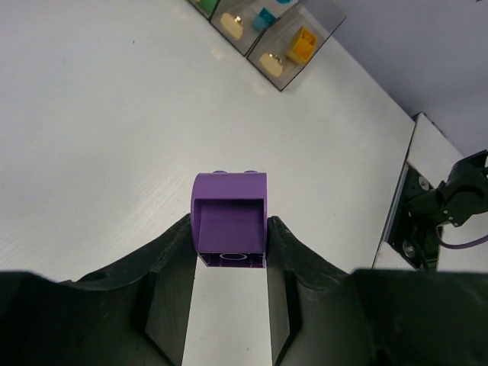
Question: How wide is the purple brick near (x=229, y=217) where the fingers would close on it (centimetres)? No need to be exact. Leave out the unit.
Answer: 3

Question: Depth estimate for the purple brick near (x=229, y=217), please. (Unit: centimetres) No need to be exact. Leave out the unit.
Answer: 13

